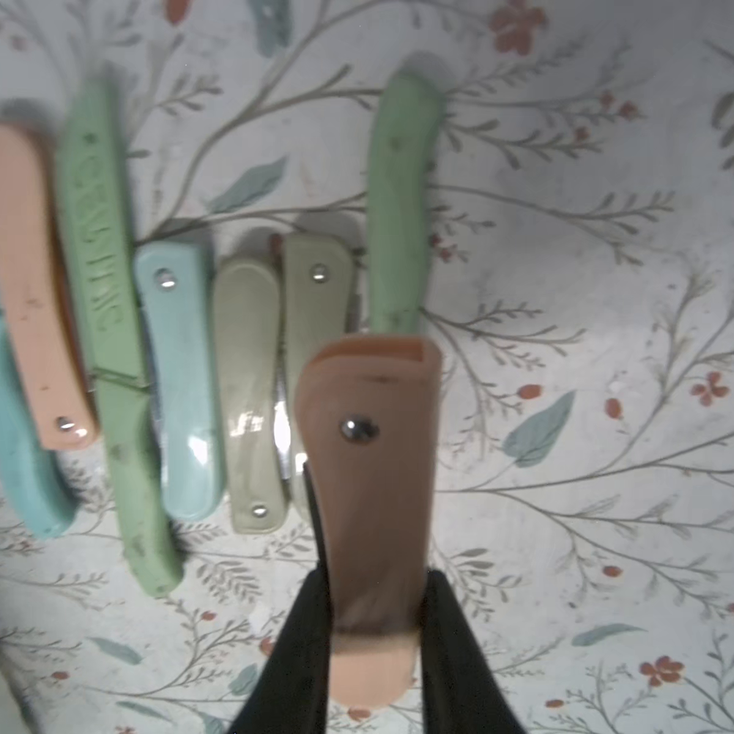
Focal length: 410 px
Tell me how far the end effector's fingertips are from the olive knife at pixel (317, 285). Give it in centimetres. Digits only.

8.2

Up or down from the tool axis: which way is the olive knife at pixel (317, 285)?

up

